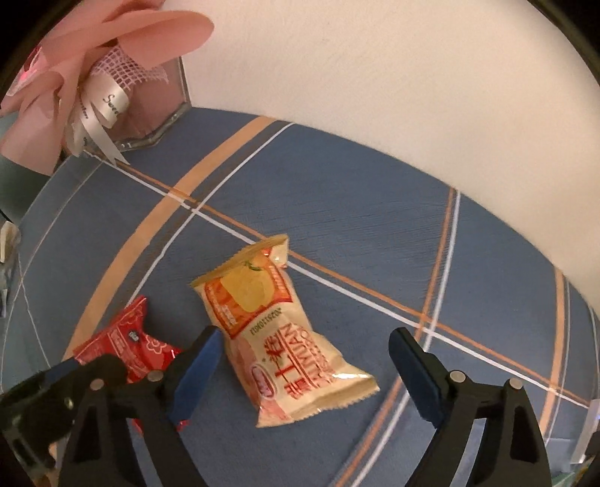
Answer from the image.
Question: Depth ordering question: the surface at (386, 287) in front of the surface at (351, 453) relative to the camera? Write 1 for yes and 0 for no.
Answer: 0

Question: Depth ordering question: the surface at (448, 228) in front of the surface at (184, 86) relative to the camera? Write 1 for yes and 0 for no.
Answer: 1

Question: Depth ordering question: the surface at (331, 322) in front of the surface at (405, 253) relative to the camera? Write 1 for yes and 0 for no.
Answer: 1

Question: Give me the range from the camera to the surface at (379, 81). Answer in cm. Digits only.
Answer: 15.5

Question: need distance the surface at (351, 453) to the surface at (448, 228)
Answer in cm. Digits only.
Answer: 19.6

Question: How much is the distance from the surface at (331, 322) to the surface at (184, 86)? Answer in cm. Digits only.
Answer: 36.3

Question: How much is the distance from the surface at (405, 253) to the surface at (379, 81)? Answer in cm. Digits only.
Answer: 16.1

